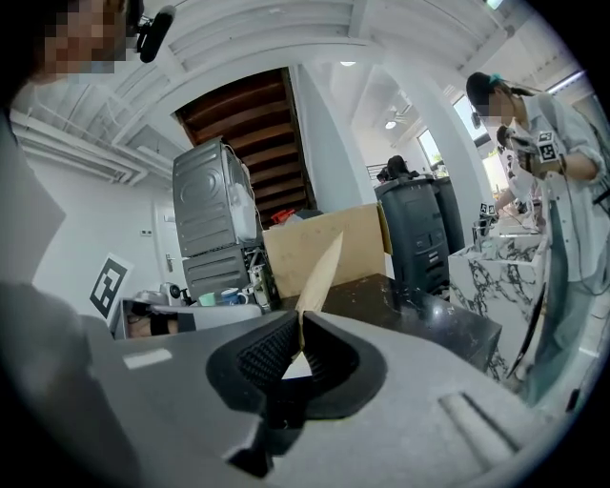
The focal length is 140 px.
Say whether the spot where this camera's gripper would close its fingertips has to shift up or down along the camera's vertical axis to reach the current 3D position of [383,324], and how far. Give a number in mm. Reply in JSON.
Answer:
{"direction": "down", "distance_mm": 128}

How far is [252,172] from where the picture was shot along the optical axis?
6.373 ft

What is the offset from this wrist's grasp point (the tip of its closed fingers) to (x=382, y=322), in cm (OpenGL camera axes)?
(18.2, -12.7, -16.2)

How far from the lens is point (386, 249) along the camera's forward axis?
1.984 ft

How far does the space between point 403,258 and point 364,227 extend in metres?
0.563

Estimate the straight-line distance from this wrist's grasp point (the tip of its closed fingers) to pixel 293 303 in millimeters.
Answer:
463

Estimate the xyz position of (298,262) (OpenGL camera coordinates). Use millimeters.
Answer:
(-18, -89, -583)

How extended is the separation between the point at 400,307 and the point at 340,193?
3.270ft

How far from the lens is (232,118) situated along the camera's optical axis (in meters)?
1.251

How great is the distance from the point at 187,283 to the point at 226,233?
49.7 cm

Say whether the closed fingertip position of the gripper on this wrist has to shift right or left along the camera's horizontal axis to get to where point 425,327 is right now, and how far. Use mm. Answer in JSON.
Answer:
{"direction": "right", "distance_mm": 239}

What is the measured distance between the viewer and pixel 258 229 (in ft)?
3.788

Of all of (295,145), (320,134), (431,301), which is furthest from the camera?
(295,145)

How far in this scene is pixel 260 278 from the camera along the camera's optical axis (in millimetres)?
531

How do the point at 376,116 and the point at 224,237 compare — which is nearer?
the point at 224,237

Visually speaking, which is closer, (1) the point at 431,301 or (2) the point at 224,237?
(1) the point at 431,301

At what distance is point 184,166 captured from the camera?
83.8 centimetres

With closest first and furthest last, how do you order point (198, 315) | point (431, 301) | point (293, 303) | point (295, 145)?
point (198, 315) < point (431, 301) < point (293, 303) < point (295, 145)

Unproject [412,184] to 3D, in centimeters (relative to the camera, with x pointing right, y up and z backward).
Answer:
(78.4, 40.7, -84.9)

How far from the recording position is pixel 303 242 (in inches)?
22.61

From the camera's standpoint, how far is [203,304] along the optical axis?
50.5 cm

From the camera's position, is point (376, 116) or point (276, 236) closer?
point (276, 236)

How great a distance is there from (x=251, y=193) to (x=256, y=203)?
4.006ft

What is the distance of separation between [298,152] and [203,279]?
5.946ft

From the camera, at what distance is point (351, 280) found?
1.957ft

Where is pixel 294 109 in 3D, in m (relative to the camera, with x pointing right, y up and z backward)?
(-0.103, 1.488, -1.280)

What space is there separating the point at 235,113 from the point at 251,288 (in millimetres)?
1912
